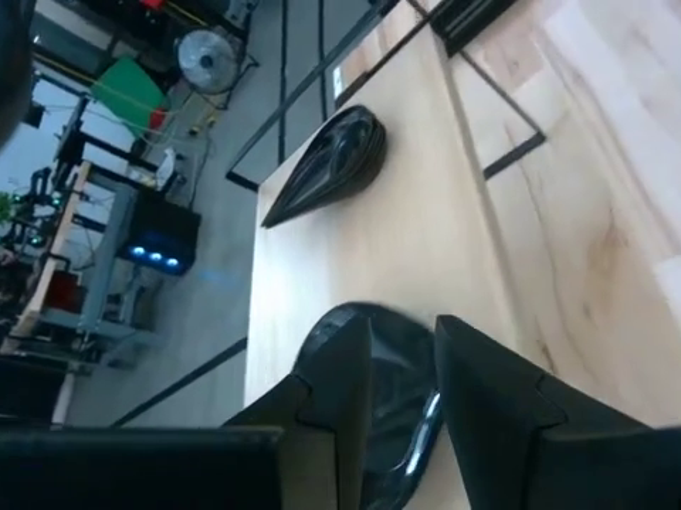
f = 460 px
Need to know the nearer one: pixel (199, 319) or pixel (224, 37).
=> pixel (199, 319)
Is it pixel (21, 408) or pixel (213, 347) that's closer to the camera?
=> pixel (213, 347)
In this picture, how far from the camera is pixel (24, 371), in feet? Roughly is fine. Digits only.
=> 12
distance camera pixel (115, 258)
I need it in feet. Roughly is fine. Digits only.
=> 11
Please compute the straight-line distance between pixel (224, 37) and pixel (115, 258). I need it in feet. Roughly is fine. Digits only.
=> 7
What's the straight distance from pixel (24, 371) over to pixel (213, 347), in feet? Roughly is fine. Digits only.
=> 7
